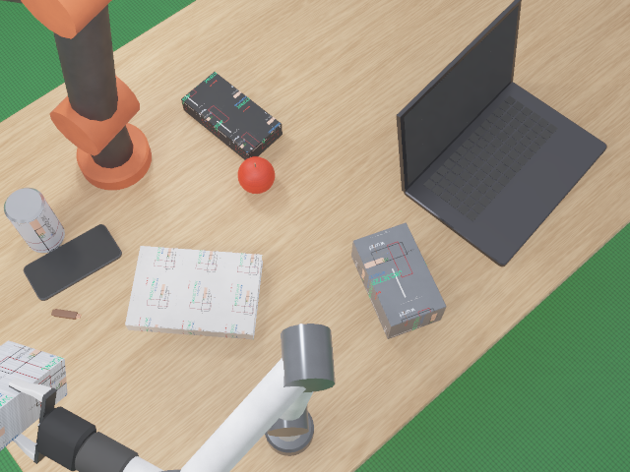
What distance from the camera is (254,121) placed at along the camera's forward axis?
1440 millimetres

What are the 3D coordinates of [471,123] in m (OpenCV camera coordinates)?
(0.291, -0.211, 1.468)

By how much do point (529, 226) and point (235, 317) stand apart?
21.02 inches

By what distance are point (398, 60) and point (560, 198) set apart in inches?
16.46

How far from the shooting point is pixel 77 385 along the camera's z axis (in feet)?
4.138

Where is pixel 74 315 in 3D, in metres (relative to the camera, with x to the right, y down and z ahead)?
(-0.400, 0.132, 1.307)

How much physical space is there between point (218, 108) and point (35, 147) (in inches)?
13.63

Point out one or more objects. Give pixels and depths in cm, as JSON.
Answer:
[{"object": "can", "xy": [34, 219], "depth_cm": 126.2}, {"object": "book", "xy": [195, 292], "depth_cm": 130.4}]

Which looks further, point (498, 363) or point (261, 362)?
point (498, 363)

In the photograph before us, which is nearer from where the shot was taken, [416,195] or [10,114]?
[416,195]

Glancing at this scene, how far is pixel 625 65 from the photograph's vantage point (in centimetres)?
154.6

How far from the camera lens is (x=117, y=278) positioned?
4.407 ft

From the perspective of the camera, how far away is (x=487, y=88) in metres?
1.438

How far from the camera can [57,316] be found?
51.44 inches

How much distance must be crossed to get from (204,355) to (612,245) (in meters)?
1.374

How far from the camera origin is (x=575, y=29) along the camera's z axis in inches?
62.44

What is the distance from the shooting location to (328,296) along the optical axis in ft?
4.364

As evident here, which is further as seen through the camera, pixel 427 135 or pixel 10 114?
pixel 10 114
